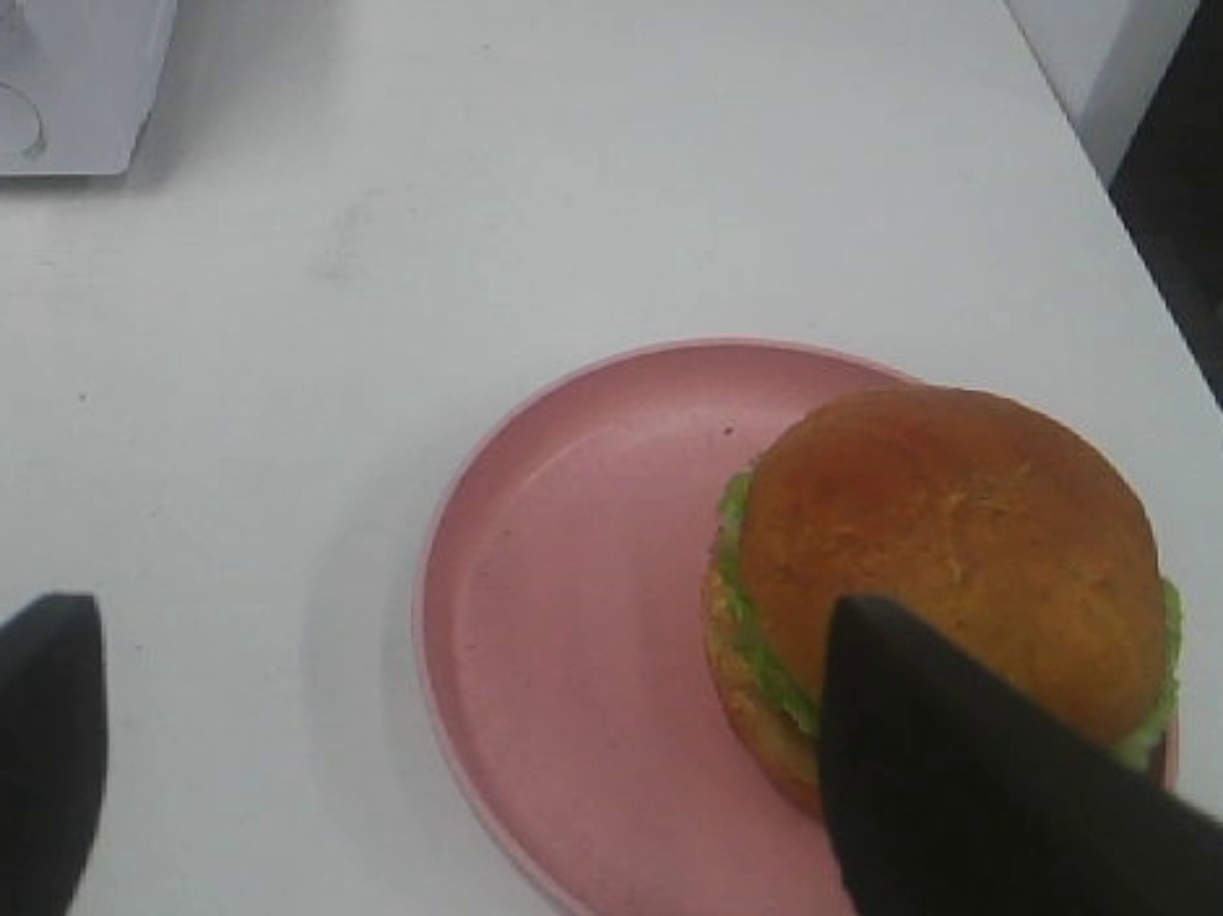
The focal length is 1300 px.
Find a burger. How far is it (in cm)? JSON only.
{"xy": [951, 500], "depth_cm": 30.3}
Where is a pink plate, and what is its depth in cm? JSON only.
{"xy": [586, 740], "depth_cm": 36.7}
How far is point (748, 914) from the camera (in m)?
0.335
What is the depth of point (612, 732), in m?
0.369
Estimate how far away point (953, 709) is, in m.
0.096
